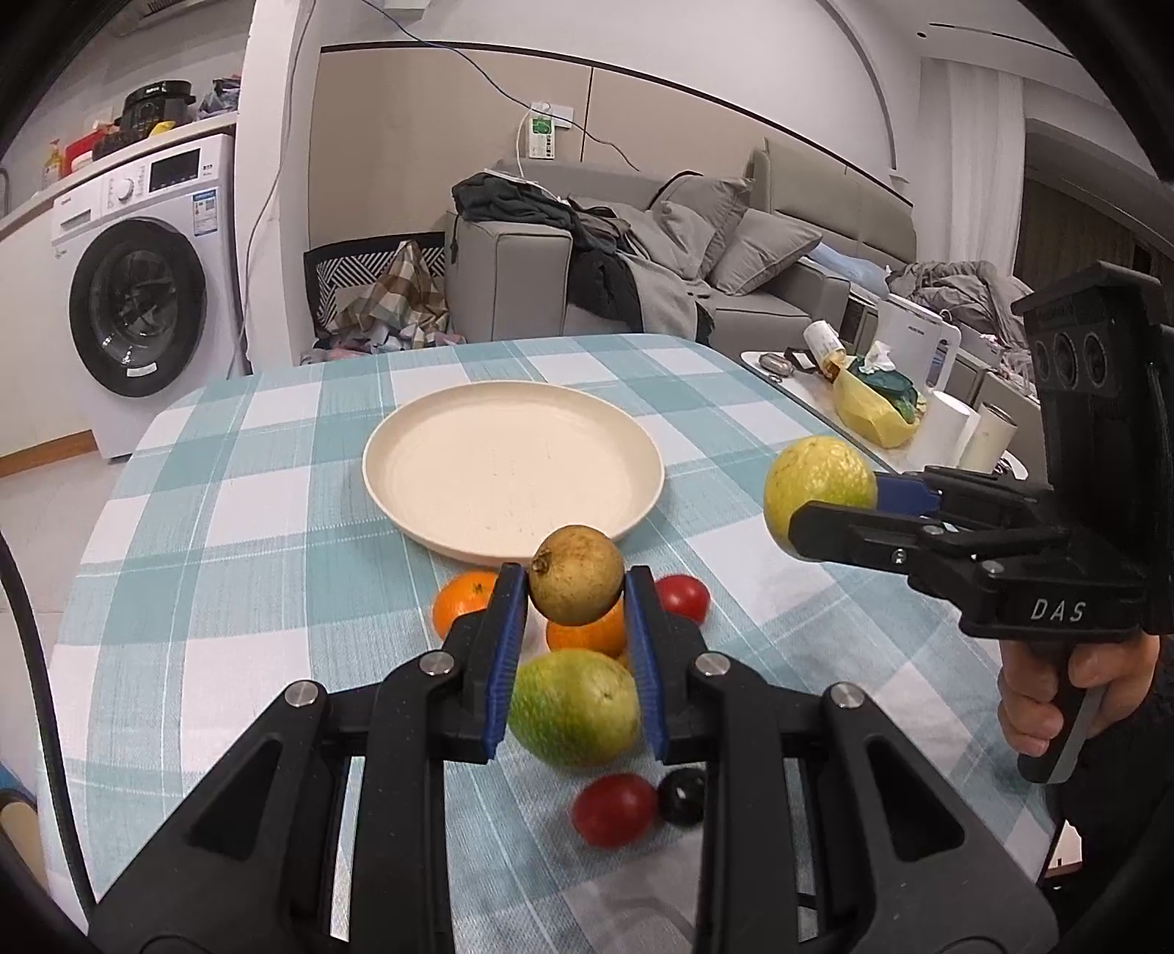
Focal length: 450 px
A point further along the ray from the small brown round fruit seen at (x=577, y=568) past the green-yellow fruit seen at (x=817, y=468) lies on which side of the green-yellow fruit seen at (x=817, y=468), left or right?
right
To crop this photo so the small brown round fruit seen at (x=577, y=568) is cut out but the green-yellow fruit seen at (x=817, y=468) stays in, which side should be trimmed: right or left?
left
